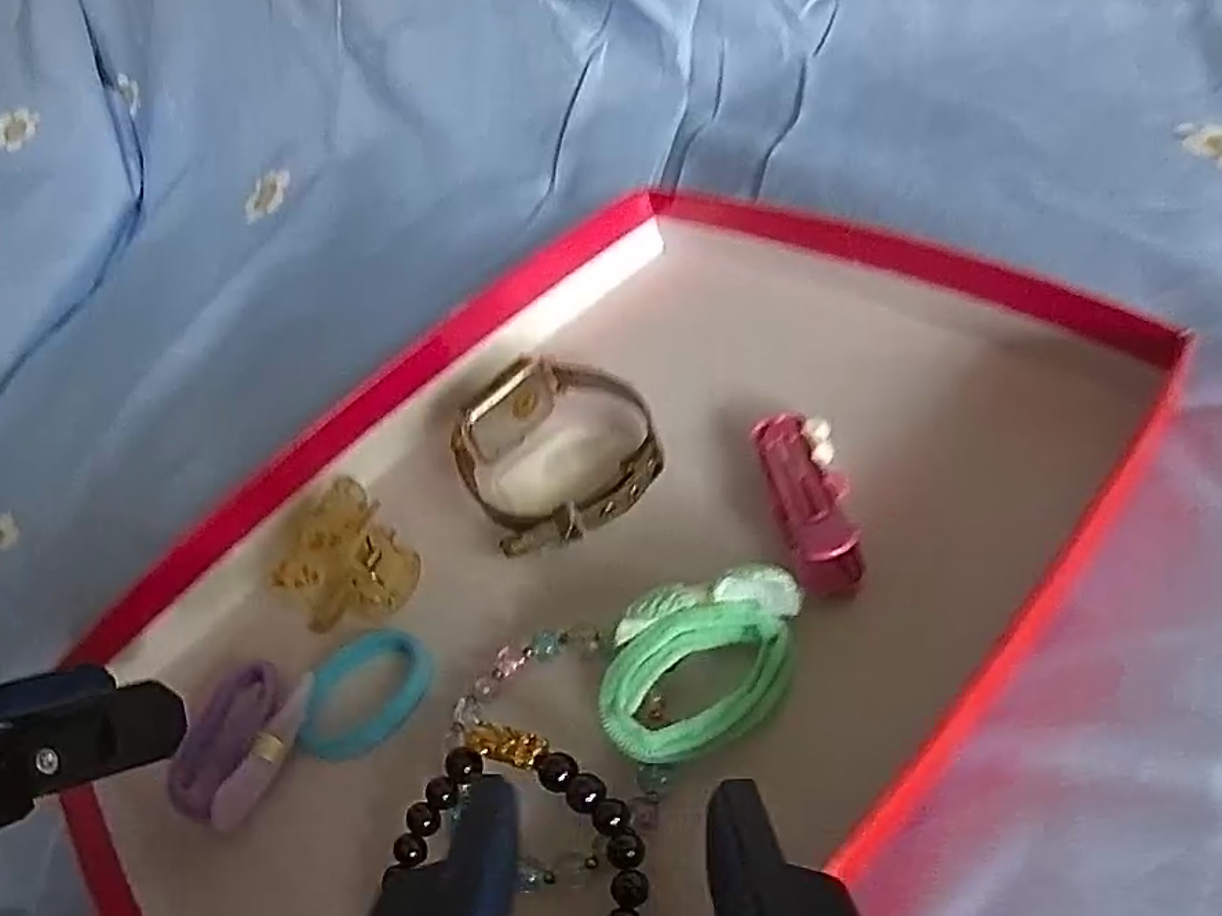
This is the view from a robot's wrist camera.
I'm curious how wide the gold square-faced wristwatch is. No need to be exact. 61 mm
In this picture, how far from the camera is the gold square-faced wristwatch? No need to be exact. 254 mm
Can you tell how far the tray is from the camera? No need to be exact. 210 mm
